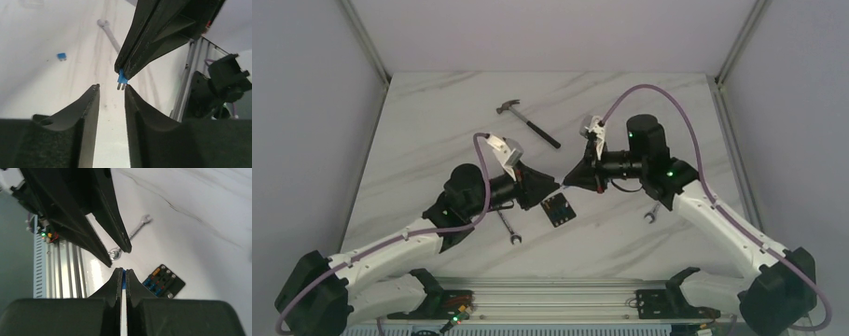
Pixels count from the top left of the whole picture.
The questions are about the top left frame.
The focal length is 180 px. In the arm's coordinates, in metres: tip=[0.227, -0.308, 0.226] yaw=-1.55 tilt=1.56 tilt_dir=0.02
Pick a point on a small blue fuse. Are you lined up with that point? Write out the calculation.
Small blue fuse: pixel (122, 78)
Spot straight below the gripper: (62, 151)
Gap right in the image ≈ 0.016 m
Gap up in the image ≈ 0.013 m
Image right, in the arm's axes = (cos(yaw), sin(yaw)) = (cos(-1.55), sin(-1.55)) = (0.021, -1.000)
Image up, in the arm's axes = (-sin(yaw), cos(yaw)) = (1.000, 0.021)
Move = gap right * image right + gap up * image up = 0.016 * (0.021, -1.000) + 0.013 * (1.000, 0.021) = (0.013, -0.016) m
New position = tip + move = (0.227, -0.308) + (0.013, -0.016) = (0.240, -0.324) m
Length of the move = sqrt(0.013^2 + (-0.016)^2) = 0.021 m
Lined up (within 0.02 m)? 0.021 >= 0.02, so no
